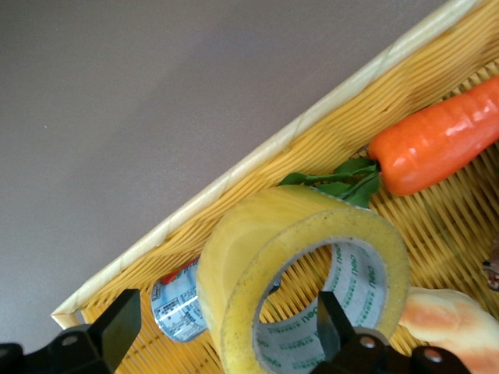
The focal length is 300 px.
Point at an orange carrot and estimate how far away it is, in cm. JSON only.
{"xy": [436, 148], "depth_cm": 15.9}
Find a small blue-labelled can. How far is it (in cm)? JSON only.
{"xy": [175, 308], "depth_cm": 18.9}
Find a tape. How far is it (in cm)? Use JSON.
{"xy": [258, 256], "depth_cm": 12.9}
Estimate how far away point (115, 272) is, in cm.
18.4
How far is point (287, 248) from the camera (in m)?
0.130
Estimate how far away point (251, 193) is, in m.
0.175
